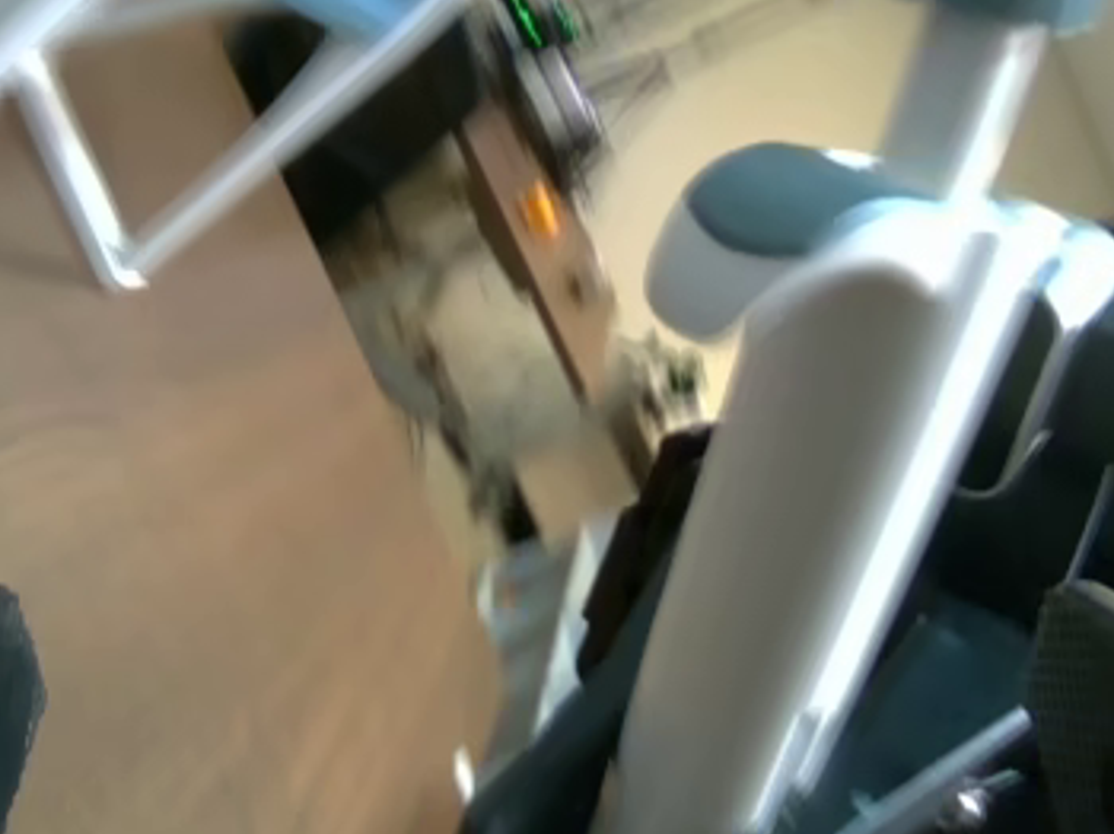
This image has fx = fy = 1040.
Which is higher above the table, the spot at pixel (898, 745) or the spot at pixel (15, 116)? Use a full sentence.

Of the spot at pixel (898, 745) and the spot at pixel (15, 116), the spot at pixel (898, 745) is higher.

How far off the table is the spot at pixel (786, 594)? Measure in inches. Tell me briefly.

The spot at pixel (786, 594) is 12.9 inches above the table.

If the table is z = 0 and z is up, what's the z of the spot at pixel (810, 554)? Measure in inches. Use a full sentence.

Relative to the table, the height of the spot at pixel (810, 554) is 13.1 inches.

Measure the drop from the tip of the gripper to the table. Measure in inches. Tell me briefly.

The fingertips are 12.0 inches off the table.

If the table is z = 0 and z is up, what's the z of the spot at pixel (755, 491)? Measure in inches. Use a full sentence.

Relative to the table, the height of the spot at pixel (755, 491) is 13.0 inches.

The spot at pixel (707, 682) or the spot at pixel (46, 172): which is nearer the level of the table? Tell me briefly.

The one that's lower is the spot at pixel (46, 172).

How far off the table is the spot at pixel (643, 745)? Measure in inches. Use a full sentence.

Relative to the table, the height of the spot at pixel (643, 745) is 11.9 inches.

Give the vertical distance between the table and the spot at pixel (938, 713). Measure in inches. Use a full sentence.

Relative to the table, the height of the spot at pixel (938, 713) is 13.4 inches.

